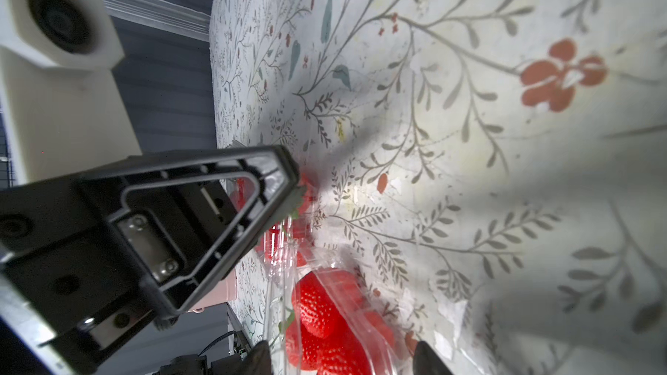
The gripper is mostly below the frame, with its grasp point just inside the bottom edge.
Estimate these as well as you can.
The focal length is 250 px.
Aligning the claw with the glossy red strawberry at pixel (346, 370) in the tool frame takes 0.1 centimetres right and 3.4 centimetres down.
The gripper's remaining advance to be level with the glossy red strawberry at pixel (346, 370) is 1.7 centimetres.
